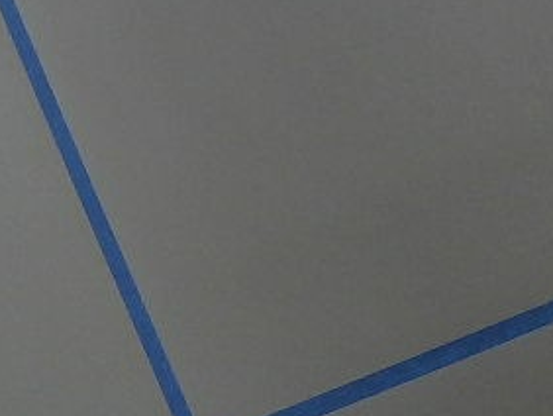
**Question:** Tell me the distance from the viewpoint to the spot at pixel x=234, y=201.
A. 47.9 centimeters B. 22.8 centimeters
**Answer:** A

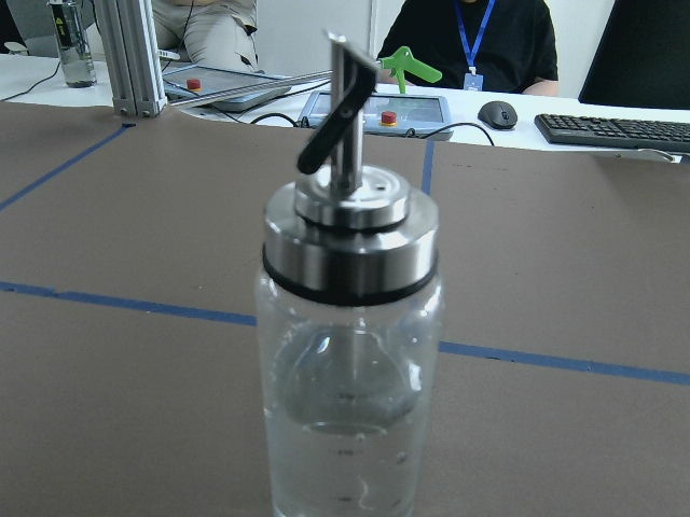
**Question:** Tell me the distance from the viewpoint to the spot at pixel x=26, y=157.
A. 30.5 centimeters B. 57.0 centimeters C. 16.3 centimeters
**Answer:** B

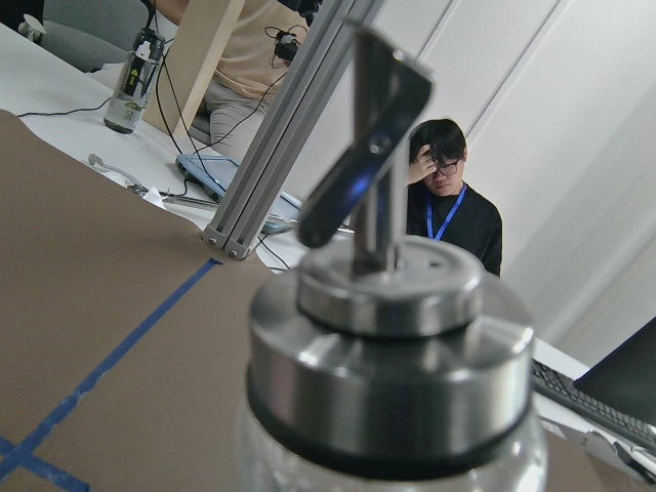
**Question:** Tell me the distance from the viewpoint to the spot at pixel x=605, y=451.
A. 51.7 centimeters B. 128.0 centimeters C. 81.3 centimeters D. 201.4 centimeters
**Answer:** C

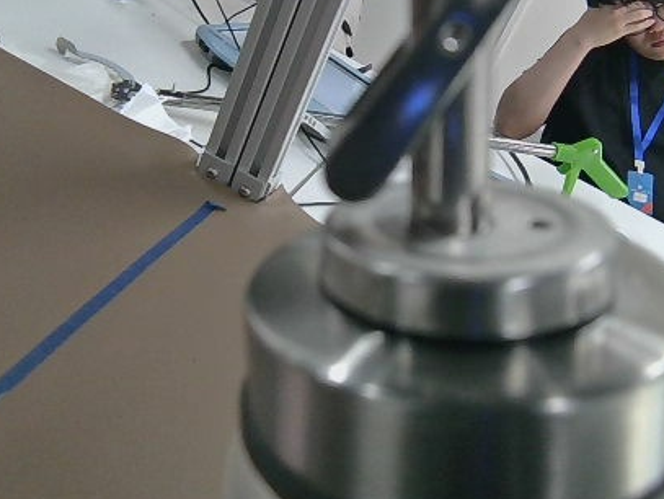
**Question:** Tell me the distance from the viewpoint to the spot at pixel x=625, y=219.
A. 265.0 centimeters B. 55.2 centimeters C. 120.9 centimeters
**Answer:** C

